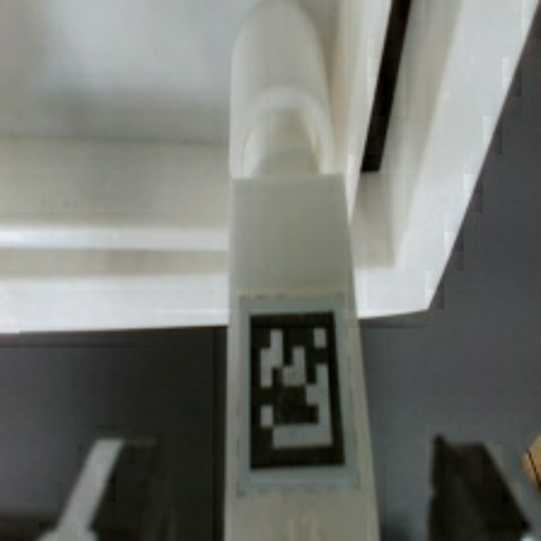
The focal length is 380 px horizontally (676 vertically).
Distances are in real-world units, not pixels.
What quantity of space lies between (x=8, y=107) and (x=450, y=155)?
15.2 centimetres

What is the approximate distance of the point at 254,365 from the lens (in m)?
0.085

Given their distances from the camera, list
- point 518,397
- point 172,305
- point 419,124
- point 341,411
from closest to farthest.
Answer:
1. point 341,411
2. point 419,124
3. point 172,305
4. point 518,397

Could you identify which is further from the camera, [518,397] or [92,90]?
[518,397]

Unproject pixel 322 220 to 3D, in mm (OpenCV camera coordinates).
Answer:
(12, -6, 96)

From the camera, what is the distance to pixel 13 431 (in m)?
0.267

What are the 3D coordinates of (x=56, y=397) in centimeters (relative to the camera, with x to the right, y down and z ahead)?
(-14.0, 4.8, 24.7)

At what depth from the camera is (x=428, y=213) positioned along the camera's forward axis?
0.435 ft

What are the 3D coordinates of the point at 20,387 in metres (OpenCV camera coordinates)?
(-0.159, 0.043, 0.240)

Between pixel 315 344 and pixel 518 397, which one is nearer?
pixel 315 344

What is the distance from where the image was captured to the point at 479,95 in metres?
0.110

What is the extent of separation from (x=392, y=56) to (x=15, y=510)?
37.6 cm

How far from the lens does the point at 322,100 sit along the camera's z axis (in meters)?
0.113

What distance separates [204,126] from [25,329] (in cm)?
8.8

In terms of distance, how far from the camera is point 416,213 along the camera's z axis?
133mm

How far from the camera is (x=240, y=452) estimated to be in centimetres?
8.0

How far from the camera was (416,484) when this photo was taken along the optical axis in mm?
338

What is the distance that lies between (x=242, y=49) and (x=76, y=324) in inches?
3.69

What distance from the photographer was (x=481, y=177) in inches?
6.65

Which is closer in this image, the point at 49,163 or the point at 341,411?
the point at 341,411

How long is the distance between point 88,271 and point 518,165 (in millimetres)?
179

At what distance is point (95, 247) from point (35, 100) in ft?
0.121

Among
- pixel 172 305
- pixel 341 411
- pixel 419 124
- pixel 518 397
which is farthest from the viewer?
pixel 518 397
